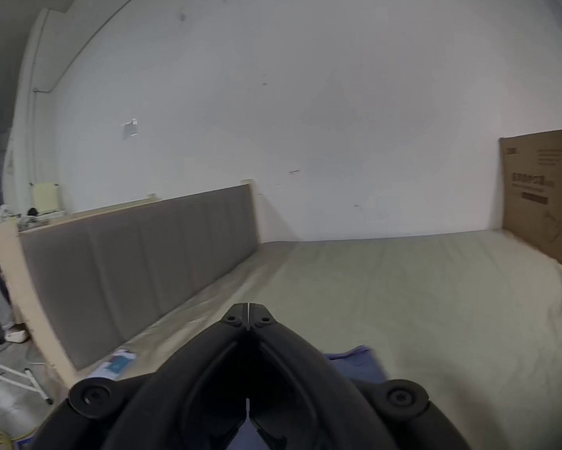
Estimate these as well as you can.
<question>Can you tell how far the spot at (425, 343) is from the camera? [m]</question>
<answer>The spot at (425, 343) sits about 0.388 m away.</answer>
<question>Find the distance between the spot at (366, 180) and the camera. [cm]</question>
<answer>I'd estimate 112.8 cm.</answer>
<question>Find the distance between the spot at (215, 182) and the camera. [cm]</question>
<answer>I'd say 138.9 cm.</answer>
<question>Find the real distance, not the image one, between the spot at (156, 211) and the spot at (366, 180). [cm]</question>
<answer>Close to 100.0 cm.</answer>
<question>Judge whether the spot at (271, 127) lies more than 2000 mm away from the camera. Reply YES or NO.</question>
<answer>NO</answer>
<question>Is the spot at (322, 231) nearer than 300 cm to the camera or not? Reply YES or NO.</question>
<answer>YES</answer>
